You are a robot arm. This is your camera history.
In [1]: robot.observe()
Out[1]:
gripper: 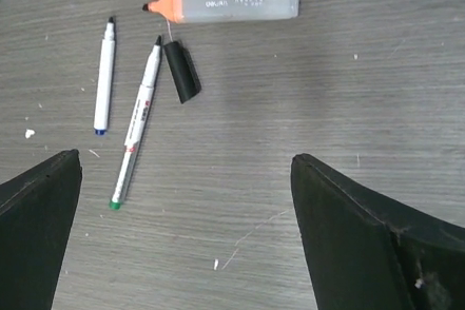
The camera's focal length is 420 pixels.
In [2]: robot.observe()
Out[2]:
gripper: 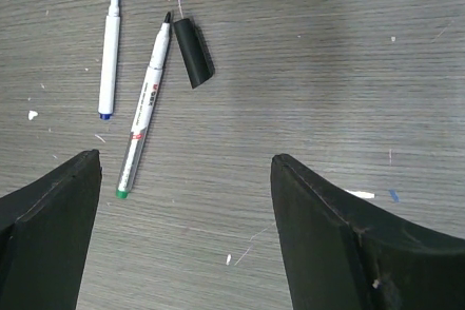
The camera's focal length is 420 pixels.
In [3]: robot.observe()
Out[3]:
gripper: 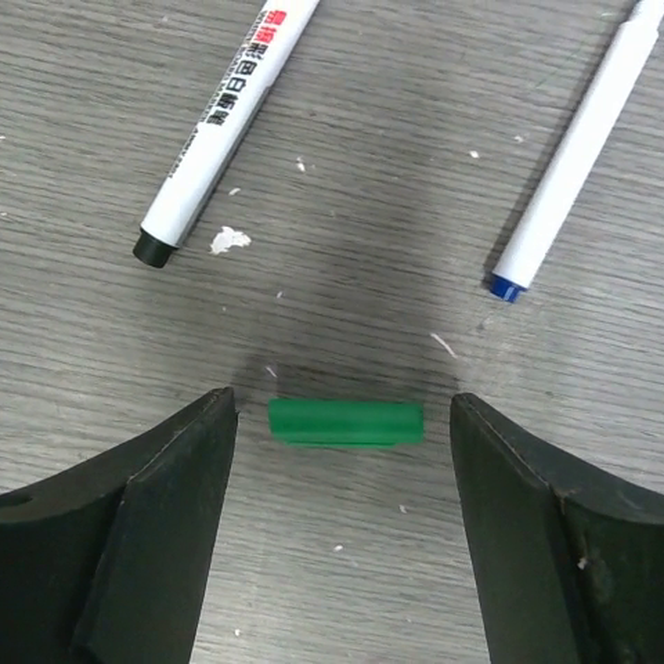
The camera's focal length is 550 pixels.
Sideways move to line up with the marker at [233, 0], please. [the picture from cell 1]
Right 1.1 in
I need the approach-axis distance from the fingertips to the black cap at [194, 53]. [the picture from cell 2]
4.1 in
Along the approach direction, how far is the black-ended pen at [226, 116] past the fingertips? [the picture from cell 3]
1.6 in
